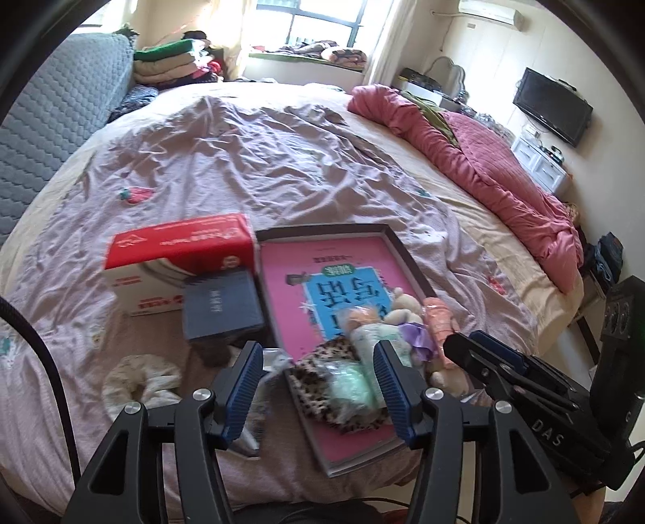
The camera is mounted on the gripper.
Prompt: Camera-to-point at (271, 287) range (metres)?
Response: 0.305

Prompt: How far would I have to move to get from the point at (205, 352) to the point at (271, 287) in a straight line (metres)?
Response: 0.120

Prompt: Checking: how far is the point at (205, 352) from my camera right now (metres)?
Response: 0.216

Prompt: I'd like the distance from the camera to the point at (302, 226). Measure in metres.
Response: 0.350

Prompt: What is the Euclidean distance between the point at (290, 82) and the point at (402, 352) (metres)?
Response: 2.992

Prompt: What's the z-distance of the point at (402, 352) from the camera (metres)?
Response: 0.228

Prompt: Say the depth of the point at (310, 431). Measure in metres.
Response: 0.202

